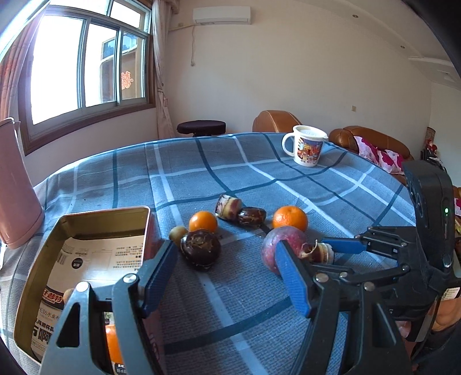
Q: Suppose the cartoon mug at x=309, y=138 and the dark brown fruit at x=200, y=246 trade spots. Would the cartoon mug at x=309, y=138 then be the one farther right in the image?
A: no
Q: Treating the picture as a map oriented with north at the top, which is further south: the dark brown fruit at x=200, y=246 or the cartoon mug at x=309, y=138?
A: the dark brown fruit
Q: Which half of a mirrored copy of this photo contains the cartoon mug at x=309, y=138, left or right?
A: left
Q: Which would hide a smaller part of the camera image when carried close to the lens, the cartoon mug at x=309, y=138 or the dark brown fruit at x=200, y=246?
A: the dark brown fruit
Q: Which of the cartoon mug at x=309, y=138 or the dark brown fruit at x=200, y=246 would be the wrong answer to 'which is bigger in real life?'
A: the dark brown fruit
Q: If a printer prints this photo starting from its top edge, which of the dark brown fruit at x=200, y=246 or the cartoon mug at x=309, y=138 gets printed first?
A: the cartoon mug
